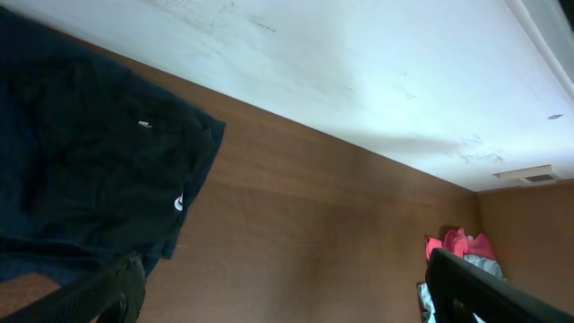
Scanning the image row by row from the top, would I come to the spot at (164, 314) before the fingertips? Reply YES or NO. NO.
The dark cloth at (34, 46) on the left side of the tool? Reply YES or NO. YES.
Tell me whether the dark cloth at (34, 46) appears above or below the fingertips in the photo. Above.
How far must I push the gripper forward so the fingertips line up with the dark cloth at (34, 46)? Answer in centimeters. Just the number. 25.9
